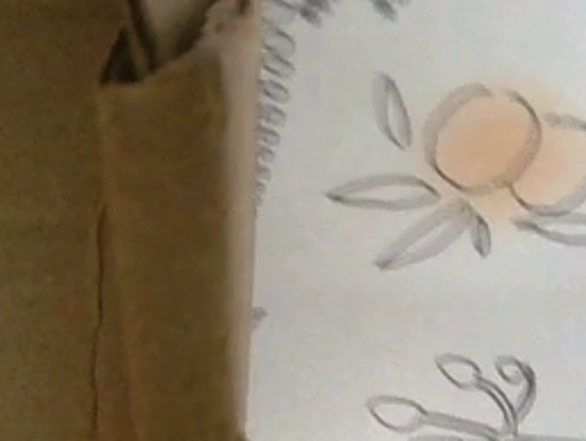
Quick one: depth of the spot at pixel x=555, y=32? 0.087 metres.
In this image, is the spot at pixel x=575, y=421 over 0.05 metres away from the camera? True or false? True.
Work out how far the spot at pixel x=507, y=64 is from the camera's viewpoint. 0.088 metres.
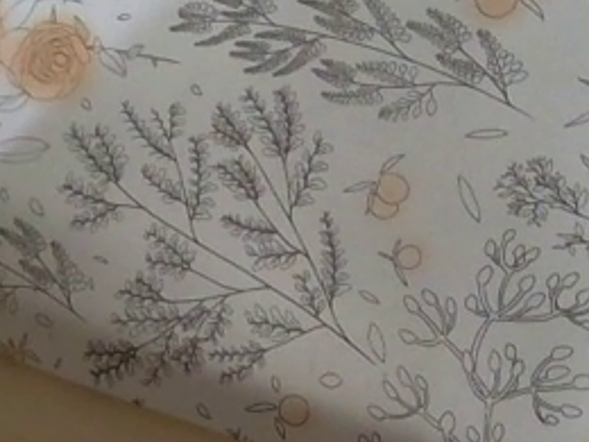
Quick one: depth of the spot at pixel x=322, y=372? 0.254 metres.
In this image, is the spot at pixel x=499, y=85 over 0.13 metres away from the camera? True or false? True.
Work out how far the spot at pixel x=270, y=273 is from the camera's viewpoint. 0.263 metres.
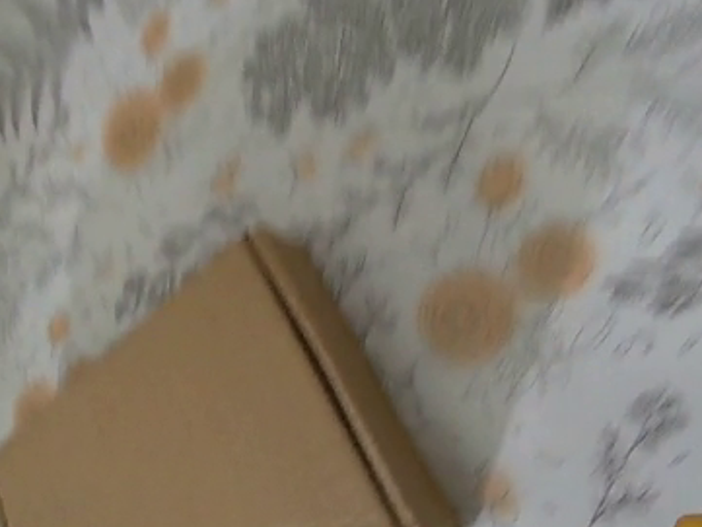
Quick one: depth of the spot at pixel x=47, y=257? 0.434 metres.
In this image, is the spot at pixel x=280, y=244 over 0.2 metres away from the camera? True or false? True.
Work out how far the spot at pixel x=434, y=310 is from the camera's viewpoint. 0.314 metres.
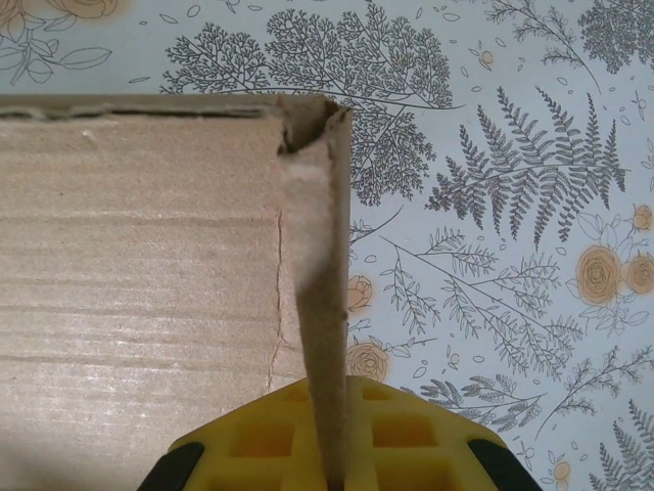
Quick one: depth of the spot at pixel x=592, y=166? 0.264 metres.
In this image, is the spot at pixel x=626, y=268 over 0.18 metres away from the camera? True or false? True.
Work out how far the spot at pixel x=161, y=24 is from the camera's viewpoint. 0.182 metres.
